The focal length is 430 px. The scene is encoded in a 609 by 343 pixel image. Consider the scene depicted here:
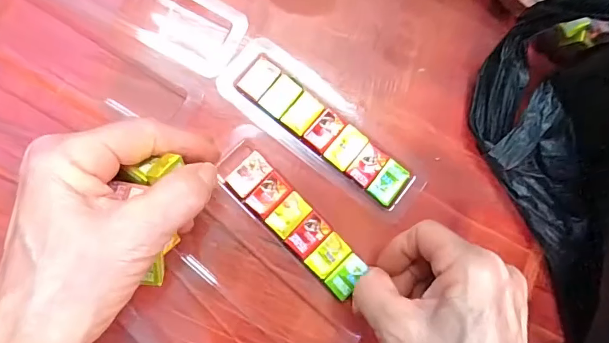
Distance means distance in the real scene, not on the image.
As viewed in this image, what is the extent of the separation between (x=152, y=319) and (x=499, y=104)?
24.6 centimetres

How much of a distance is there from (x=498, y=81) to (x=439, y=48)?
0.151 feet

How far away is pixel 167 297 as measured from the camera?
0.810 feet

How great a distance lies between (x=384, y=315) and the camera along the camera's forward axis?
20.0cm

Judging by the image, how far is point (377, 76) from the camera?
0.916 ft

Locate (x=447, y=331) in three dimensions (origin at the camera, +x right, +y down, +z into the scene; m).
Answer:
(0.062, 0.069, 0.185)

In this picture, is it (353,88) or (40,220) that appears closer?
(40,220)

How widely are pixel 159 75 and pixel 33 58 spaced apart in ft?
0.249

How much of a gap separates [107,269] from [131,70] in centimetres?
14.3

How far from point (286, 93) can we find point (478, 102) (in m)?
0.123

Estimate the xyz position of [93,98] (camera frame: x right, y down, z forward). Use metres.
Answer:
(-0.127, -0.044, 0.256)

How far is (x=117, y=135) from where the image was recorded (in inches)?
6.94

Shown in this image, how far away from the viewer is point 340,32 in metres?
0.279

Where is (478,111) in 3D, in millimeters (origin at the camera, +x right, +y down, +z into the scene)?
(112, -39, 274)

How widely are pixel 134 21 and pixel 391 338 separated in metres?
0.233

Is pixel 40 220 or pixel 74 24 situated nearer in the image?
pixel 40 220

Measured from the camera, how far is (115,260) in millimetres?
161

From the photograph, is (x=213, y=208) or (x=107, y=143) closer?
(x=107, y=143)

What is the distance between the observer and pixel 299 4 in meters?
0.276

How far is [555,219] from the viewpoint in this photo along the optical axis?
0.260 meters

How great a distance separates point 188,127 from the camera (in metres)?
0.258
